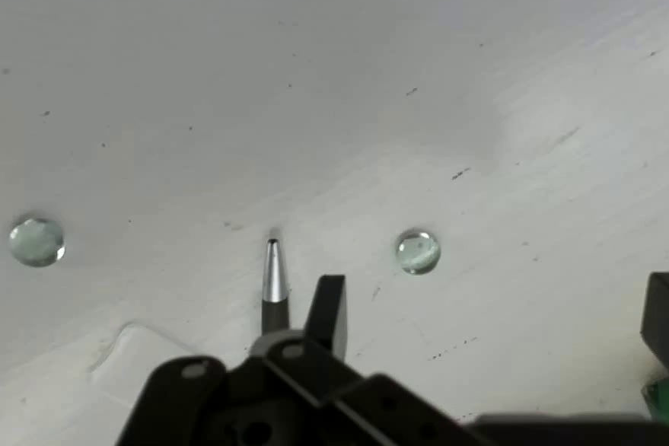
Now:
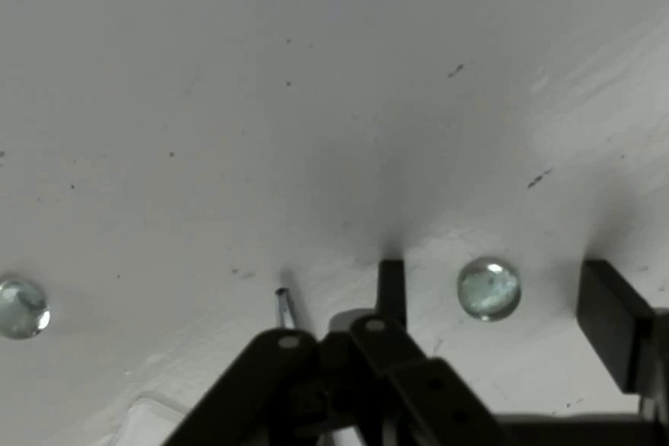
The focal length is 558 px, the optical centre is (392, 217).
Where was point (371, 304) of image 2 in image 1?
[330, 257]
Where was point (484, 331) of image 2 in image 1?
[412, 281]
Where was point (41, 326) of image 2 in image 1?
[58, 257]
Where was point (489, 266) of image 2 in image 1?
[419, 234]
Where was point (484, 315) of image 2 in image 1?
[412, 270]
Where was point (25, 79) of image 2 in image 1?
[78, 58]
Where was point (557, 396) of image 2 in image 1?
[458, 335]
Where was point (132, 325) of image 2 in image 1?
[135, 262]
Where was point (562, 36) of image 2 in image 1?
[484, 76]
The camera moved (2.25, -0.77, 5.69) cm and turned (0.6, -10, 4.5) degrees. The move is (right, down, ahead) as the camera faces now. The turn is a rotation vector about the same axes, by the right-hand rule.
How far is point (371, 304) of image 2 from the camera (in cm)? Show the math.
In image 1: (330, 257)
Lens distortion: small
Without the rotation = (330, 257) rotated by (-0.6, 10, -4.5) degrees = (431, 264)
Shift in x = 431 − 371 = 60 px
Pixels from centre = 431 − 392 = 39 px
Depth = (focal length × move right − pixels from centre × move ahead) / shift = (558 × 2.25 − 39 × 5.69) / 60 = (1255.5 − 221.91) / 60 = 1033.59 / 60 = 17.2 cm
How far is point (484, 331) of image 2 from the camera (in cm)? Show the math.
In image 1: (412, 281)
Lens distortion: small
Without the rotation = (412, 281) rotated by (-0.6, 10, -4.5) degrees = (517, 283)
Shift in y = 283 − 331 = -48 px
Pixels from centre = 283 − 217 = 66 px
Depth = (focal length × move down − pixels from centre × move ahead) / shift = (558 × (-0.77) − 66 × 5.69) / (-48) = (-429.66 − 375.54) / (-48) = -805.2 / (-48) = 16.8 cm
